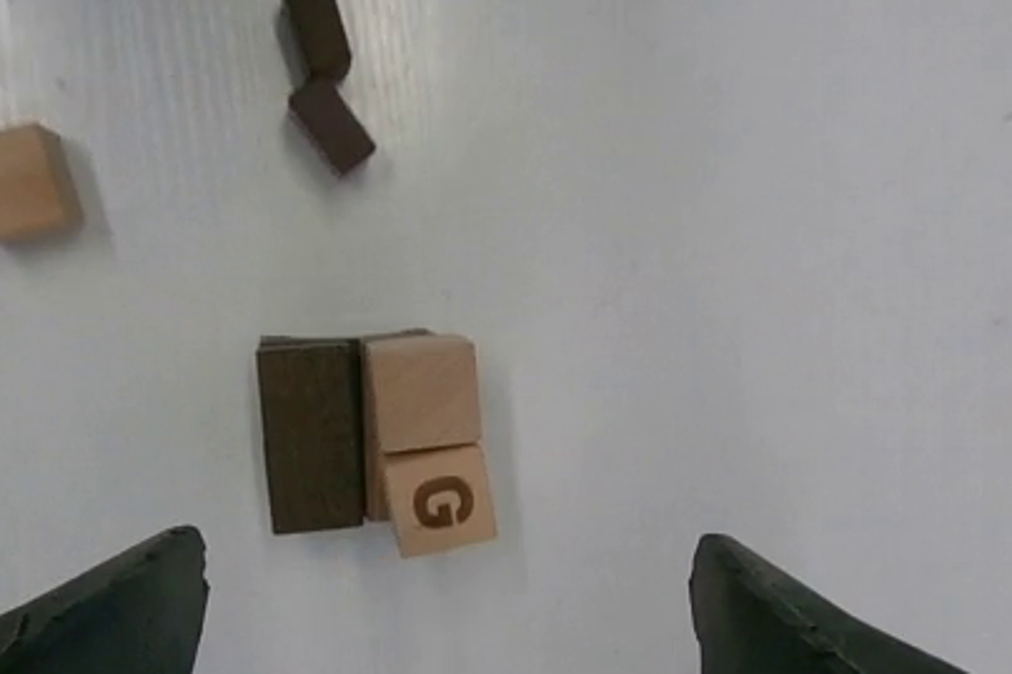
Operator: Planning a pinch grasp on the light tan block near x=442, y=504: how wide is it, in centimetres? Leave out the unit.
Robot: 3.0
Operator: Report the depth value at the dark block near x=314, y=434. I need it in centimetres. Leave out the unit.
Robot: 31.2
Operator: Can you tell how far the light tan block near x=442, y=504 is from the camera, in centimetres? Leave out the unit.
Robot: 29.3
Operator: Let me know the depth of the plain tan cube near x=6, y=174. I need it in centimetres. Leave out the unit.
Robot: 29.3
